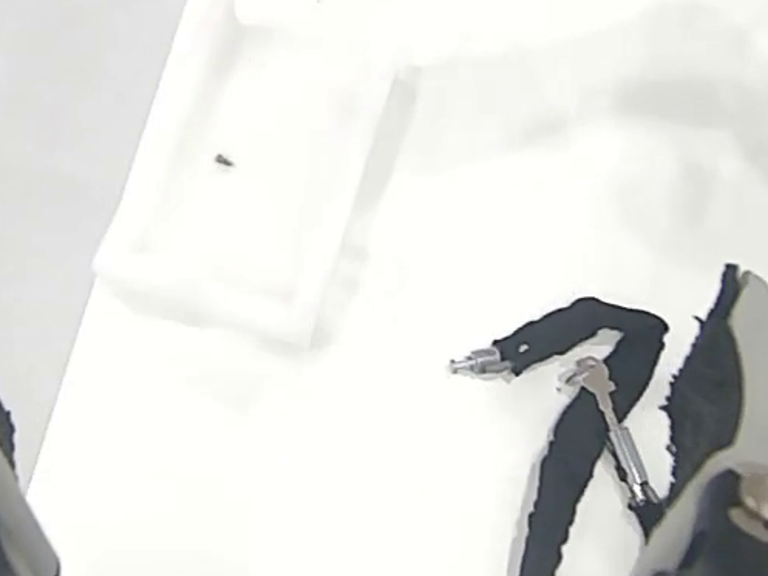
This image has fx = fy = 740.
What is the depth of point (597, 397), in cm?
50.6
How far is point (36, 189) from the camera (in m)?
1.283
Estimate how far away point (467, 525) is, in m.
0.485
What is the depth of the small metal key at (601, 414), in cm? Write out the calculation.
True span ≈ 10.1 cm
Endpoints: (579, 359), (637, 504)
Span in pixels = √((637 - 579)² + (504 - 359)²) = 156 px
Depth = focal length × true span / span in pixels = 740 × 10.1 / 156 = 47.9 cm
